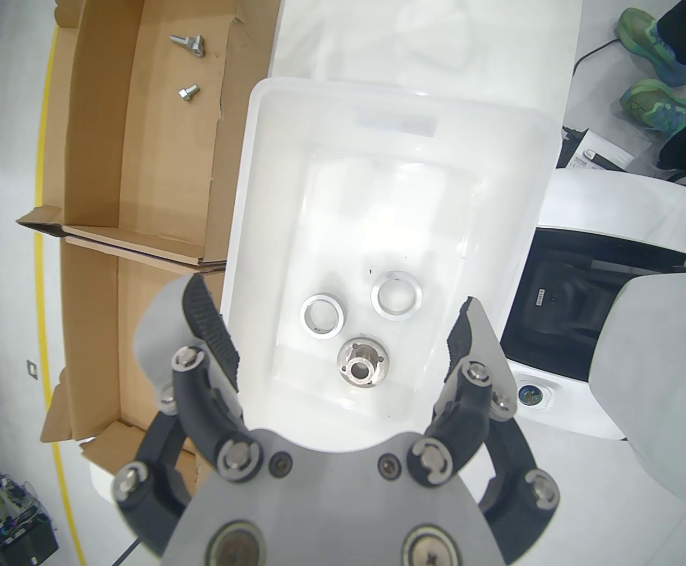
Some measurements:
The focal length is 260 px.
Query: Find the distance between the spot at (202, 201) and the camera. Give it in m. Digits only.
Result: 0.302
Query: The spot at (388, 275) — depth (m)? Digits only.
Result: 0.259
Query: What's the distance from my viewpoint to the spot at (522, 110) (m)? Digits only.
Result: 0.137
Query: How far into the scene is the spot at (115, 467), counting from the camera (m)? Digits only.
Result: 0.335
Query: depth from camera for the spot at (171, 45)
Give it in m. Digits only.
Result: 0.282
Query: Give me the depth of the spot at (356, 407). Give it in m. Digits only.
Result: 0.292
